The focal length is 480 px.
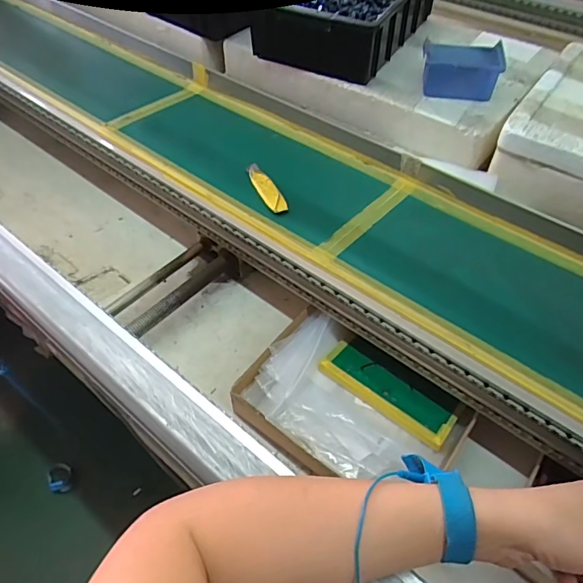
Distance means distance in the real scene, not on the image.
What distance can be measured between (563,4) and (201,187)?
93.0 cm

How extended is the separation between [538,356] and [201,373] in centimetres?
34.8

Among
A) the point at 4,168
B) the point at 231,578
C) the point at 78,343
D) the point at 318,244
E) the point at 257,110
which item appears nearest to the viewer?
the point at 231,578

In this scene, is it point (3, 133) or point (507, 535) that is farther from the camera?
point (3, 133)

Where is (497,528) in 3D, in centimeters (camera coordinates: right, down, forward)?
(12.7, 14.6, 29.6)

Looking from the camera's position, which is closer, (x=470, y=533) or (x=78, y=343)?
(x=470, y=533)

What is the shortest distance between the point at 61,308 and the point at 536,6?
3.693 feet

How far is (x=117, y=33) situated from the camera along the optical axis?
2.717 feet

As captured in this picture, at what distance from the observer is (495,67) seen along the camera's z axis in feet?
1.985

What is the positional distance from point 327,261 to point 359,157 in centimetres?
19.4

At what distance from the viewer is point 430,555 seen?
30.5cm

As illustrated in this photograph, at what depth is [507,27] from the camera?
2.953 feet

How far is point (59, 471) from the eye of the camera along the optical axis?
1061 mm

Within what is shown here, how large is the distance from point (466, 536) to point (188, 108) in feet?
2.127

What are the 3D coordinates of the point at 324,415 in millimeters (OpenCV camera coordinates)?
(34, 128, 494)

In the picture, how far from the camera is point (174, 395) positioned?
41.1 cm

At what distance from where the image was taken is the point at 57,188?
0.754 meters

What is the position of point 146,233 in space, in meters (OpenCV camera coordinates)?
(-0.210, -0.085, 0.696)

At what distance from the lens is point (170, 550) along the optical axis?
0.279 m

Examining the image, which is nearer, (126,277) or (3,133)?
(126,277)

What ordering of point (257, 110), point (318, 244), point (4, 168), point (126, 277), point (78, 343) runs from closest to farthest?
point (78, 343) < point (318, 244) < point (126, 277) < point (257, 110) < point (4, 168)

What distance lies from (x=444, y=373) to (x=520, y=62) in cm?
50.7

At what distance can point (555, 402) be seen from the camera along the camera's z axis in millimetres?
410
